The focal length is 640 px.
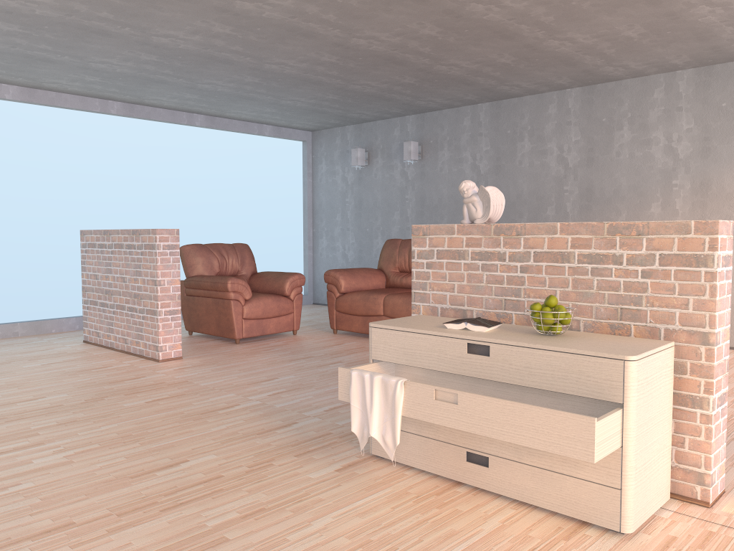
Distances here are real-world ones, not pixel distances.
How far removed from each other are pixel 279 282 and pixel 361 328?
954 millimetres

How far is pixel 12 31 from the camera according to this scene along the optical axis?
15.0 feet

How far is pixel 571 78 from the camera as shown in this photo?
19.7ft

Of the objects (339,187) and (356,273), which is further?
(339,187)

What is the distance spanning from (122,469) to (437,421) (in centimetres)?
141

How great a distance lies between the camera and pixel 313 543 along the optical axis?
2.08 m

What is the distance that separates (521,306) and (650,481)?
0.90 metres

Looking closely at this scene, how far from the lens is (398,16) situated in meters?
4.28

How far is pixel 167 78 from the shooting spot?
19.5 feet

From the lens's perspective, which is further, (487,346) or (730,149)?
(730,149)

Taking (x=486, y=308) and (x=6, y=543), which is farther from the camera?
(x=486, y=308)

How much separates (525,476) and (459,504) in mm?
267

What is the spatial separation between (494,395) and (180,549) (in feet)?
4.26

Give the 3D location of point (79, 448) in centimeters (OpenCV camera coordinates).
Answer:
(-136, 82, 302)

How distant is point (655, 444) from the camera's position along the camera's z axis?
7.33 feet

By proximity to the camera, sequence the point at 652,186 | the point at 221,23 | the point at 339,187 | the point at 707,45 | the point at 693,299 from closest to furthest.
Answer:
the point at 693,299
the point at 221,23
the point at 707,45
the point at 652,186
the point at 339,187

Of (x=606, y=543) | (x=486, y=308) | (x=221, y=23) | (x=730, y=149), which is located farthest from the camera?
(x=730, y=149)

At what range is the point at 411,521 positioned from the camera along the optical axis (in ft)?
7.33

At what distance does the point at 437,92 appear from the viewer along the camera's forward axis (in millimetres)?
6561

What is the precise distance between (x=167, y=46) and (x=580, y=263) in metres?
3.79

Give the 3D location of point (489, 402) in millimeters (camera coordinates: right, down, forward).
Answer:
(421, 436, 2189)

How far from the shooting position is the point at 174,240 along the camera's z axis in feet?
16.7

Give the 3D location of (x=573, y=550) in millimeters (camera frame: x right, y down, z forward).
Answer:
(658, 878, 2030)
